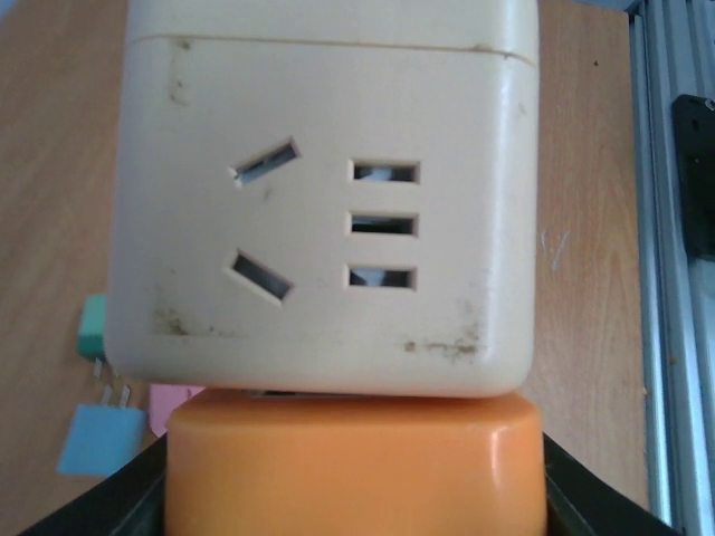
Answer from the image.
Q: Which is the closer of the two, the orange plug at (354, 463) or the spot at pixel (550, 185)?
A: The orange plug at (354, 463)
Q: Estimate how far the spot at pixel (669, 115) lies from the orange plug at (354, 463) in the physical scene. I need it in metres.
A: 0.560 m
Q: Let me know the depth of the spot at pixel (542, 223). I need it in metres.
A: 0.398 m
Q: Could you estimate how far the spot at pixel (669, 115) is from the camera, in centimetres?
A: 46.2 cm
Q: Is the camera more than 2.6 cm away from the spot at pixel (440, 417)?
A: Yes
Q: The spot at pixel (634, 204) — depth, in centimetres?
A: 41.3 cm
